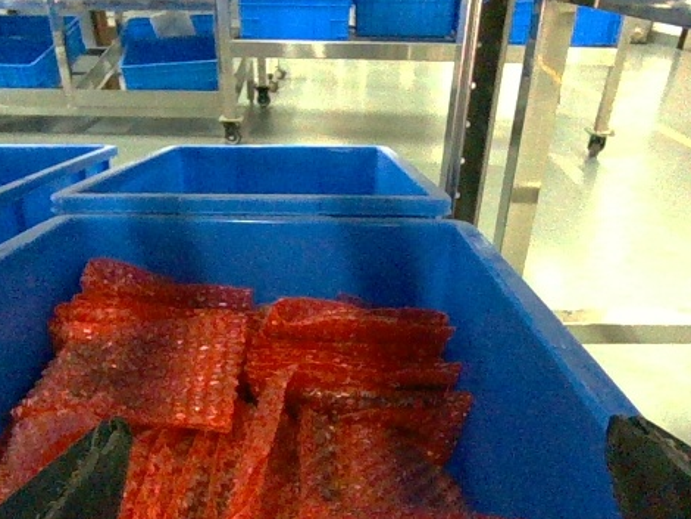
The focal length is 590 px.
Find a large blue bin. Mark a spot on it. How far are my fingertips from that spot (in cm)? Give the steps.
Where the fingertips would meet: at (365, 443), depth ≈ 10.1 cm
Large blue bin: at (266, 180), depth ≈ 94.2 cm
Forward = object depth − fingertip depth = 94.2 − 10.1 = 84.1 cm
Right of the fingertips ≈ -8.1 cm
Down from the fingertips ≈ -22.9 cm
Total distance = √(forward² + right² + down²) = √(84.1² + (-8.1)² + (-22.9)²) = 87.5 cm
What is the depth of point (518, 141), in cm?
72.8
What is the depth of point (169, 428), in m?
0.343
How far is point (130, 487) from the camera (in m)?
0.294
